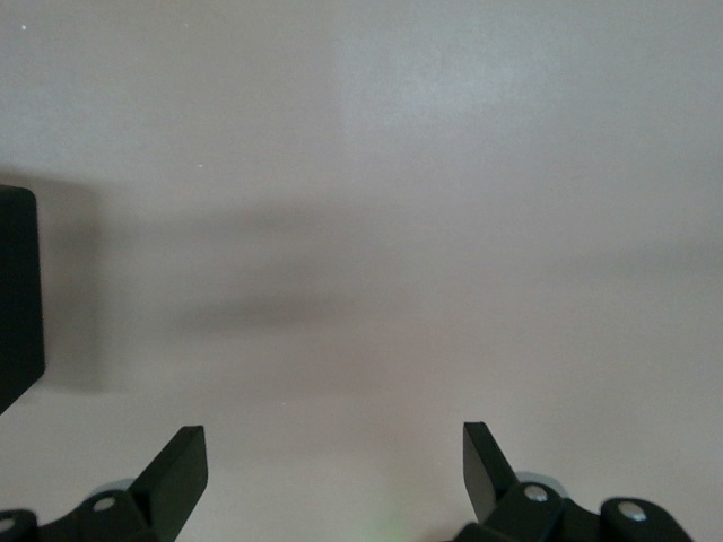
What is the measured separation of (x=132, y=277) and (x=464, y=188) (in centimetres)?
38.1

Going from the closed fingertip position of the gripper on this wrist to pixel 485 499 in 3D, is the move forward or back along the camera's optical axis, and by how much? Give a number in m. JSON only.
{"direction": "back", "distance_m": 0.039}

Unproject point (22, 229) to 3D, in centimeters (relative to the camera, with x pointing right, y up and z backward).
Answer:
(-35.0, 4.4, -44.3)

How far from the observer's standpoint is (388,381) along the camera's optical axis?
53.0cm

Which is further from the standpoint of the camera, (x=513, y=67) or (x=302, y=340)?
(x=302, y=340)

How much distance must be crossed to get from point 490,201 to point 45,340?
1.754ft

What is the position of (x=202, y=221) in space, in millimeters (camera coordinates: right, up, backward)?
(-175, 55, -473)

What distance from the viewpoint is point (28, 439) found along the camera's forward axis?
54.3cm

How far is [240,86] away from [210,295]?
0.227m

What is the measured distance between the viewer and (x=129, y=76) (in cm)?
43.1

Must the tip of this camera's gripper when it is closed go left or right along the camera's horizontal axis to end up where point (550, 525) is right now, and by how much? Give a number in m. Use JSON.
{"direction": "right", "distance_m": 0.051}

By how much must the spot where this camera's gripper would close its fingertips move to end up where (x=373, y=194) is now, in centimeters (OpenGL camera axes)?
(2.1, 14.3, -30.4)

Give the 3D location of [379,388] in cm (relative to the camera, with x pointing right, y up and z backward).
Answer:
(1.8, -14.2, -53.3)

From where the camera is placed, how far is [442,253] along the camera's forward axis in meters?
0.487

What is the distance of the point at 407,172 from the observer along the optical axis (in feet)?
1.516

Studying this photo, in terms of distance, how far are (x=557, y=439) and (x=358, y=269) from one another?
0.343 m

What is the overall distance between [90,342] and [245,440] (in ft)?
0.719

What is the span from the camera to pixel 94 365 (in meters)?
0.518

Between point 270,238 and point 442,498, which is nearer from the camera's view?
point 270,238

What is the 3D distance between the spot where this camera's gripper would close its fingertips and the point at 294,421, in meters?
0.407

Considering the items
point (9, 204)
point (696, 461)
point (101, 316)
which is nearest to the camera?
point (9, 204)

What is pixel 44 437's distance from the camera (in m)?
0.543

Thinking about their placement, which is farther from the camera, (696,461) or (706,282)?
(696,461)

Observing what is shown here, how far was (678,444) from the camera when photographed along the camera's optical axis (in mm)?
564

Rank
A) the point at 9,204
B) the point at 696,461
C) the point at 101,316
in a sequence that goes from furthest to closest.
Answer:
the point at 696,461, the point at 101,316, the point at 9,204

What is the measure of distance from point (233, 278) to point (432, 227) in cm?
22.9

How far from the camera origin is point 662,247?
19.29 inches
